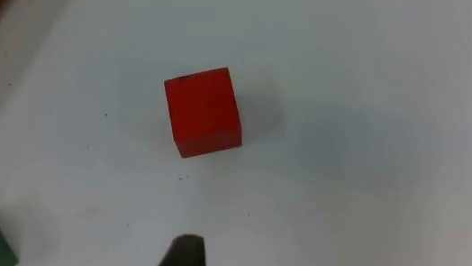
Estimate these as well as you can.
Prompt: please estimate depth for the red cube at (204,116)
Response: 39.7 centimeters.

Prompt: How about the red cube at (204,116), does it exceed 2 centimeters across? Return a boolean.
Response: True

